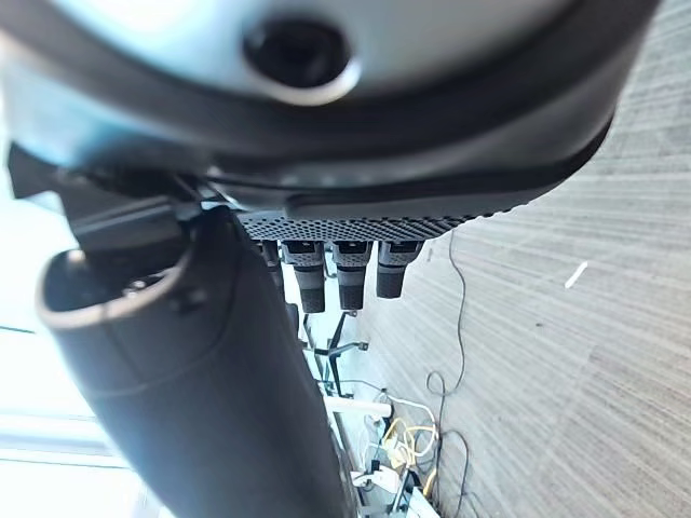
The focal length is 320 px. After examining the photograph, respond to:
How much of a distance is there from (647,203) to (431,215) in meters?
0.885

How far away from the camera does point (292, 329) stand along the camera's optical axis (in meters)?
0.069

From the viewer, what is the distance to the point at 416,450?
123.8cm

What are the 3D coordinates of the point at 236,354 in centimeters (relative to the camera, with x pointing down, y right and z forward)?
(1.4, -1.9, 5.6)

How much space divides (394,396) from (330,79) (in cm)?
159.2

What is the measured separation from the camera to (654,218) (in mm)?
667

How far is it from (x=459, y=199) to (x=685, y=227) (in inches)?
32.81

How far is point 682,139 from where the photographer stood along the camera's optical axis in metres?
0.644

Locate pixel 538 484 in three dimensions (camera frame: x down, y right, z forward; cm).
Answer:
(50.8, 46.3, 77.5)

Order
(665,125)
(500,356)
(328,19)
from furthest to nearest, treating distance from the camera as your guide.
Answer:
(500,356) > (665,125) > (328,19)

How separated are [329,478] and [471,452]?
112.2cm

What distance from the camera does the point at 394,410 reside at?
4.814ft

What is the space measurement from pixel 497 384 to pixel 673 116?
2.498 ft

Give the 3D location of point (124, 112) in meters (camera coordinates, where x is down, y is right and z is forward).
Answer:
(-0.022, -0.030, 0.045)

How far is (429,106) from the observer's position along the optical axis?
0.051 meters

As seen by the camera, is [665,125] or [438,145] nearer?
[438,145]

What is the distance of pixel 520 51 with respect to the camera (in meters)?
0.046

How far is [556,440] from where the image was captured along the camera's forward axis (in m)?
0.757

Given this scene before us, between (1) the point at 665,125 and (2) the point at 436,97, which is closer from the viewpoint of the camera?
(2) the point at 436,97

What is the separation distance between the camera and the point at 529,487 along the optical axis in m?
0.793

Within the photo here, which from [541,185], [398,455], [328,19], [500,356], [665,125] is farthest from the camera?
[398,455]

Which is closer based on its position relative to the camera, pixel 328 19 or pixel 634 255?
pixel 328 19

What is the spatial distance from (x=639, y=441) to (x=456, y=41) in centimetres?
85.5
